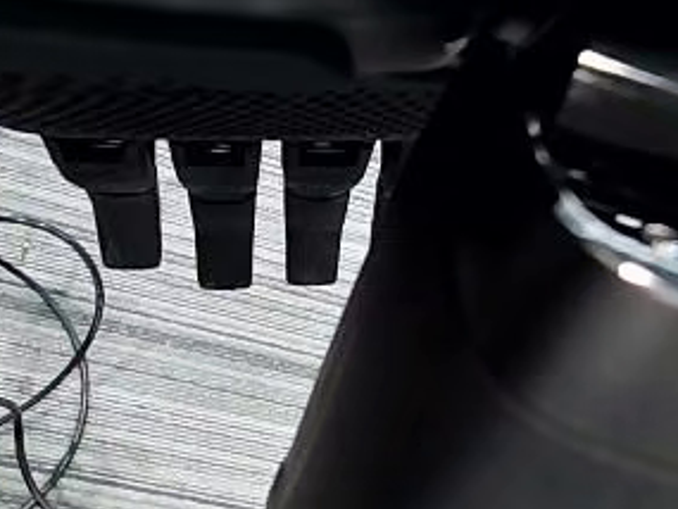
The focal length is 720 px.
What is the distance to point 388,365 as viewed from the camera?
0.066 m

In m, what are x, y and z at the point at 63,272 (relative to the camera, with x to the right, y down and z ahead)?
(-0.239, 0.015, 0.613)

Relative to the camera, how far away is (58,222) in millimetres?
616

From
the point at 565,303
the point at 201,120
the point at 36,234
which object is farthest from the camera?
the point at 36,234

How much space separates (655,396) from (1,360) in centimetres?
61.7

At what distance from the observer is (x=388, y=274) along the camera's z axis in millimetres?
68

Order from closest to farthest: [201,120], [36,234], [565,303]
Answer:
1. [565,303]
2. [201,120]
3. [36,234]

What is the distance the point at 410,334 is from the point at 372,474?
0.014 m

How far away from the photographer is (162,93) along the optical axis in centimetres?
7.7

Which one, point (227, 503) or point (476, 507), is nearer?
point (476, 507)

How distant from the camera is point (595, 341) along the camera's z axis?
5.3cm

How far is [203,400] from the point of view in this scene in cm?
62.8

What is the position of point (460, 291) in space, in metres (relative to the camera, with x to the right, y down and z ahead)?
(0.010, 0.003, 0.059)

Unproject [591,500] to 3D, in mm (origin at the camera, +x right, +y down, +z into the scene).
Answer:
(19, 19, 58)

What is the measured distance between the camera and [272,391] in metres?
0.644

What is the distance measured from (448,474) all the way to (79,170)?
82 mm

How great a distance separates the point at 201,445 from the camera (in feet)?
2.040

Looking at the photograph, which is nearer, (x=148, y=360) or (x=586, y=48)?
(x=586, y=48)

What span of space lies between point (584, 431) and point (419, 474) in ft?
0.050

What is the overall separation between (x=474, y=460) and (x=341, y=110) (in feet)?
0.139

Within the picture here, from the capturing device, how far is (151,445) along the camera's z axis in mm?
610

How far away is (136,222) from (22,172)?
0.517m
